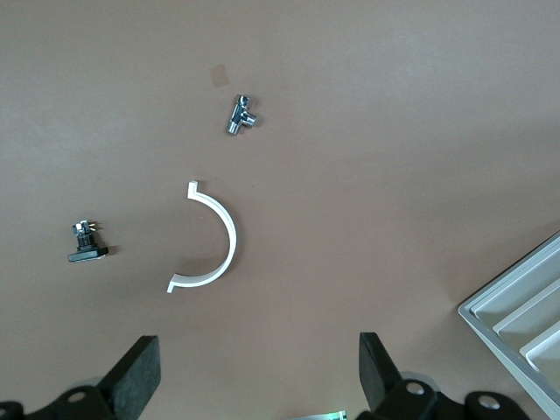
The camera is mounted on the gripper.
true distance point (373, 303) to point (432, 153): 11 in
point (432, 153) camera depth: 21 in
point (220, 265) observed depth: 23 in
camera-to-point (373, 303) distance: 24 in
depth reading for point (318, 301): 24 in
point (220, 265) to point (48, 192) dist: 12 in
